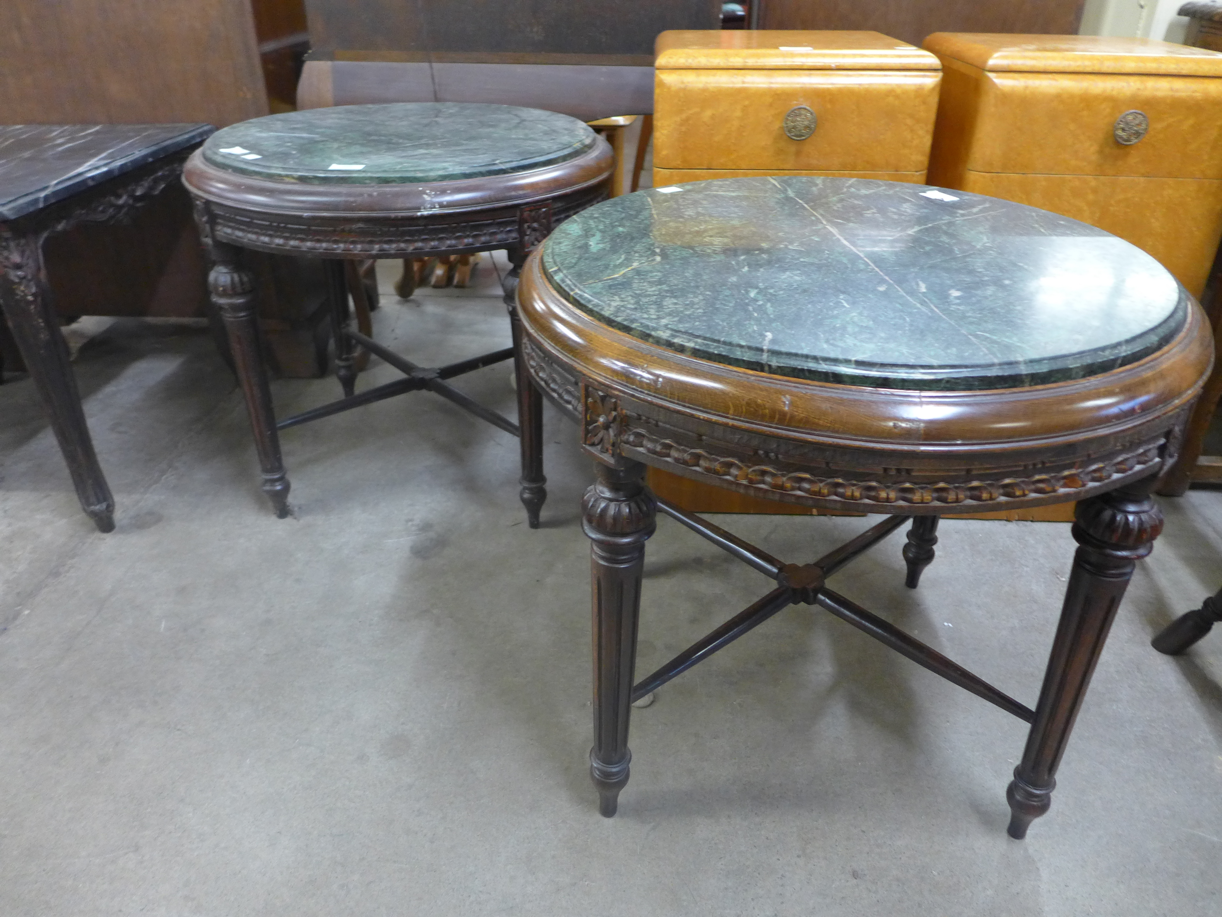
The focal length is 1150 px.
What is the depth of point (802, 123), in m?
1.673
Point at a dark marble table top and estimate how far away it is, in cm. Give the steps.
Location: (865, 284)
Edge pixels: (548, 254), (1183, 313)
Span in pixels = sqrt((1183 - 548)^2 + (313 - 254)^2) = 638 px
Actual span ≈ 63.0 cm
Depth = focal length * actual span / span in pixels = 1150 * 63.0 / 638 = 113.6 cm
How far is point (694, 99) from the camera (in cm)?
167.0
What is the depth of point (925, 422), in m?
0.971
